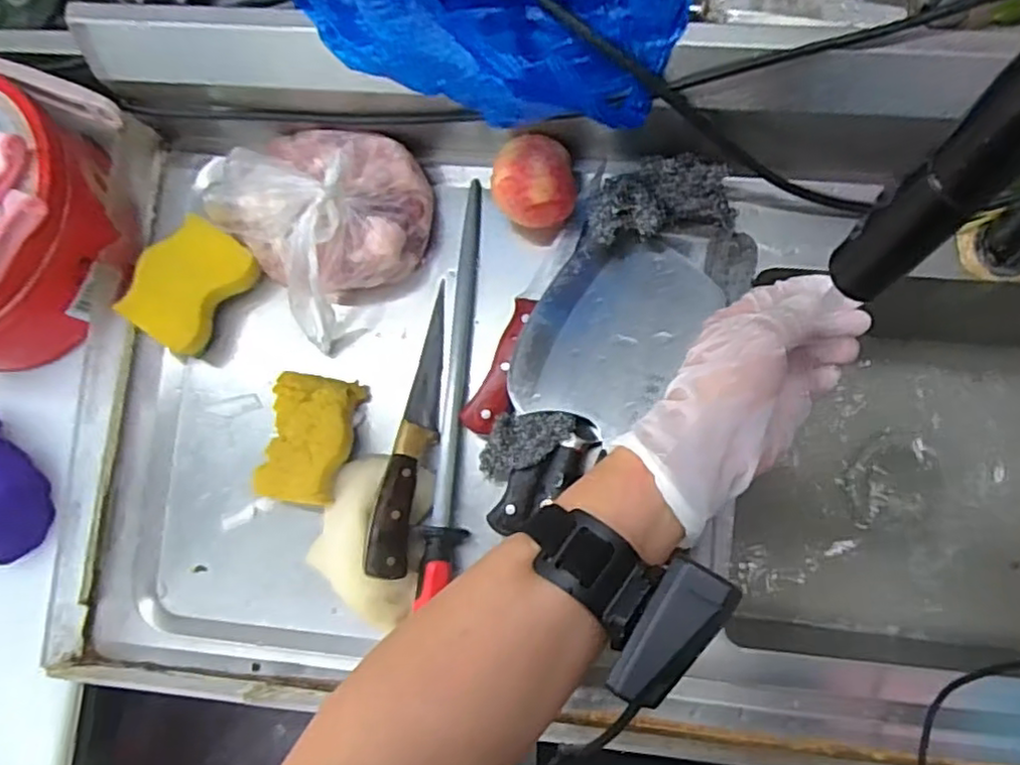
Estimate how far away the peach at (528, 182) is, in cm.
54.6
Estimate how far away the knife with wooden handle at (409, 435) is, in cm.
54.9
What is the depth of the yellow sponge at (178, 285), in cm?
56.5
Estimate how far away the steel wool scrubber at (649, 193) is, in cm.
53.3
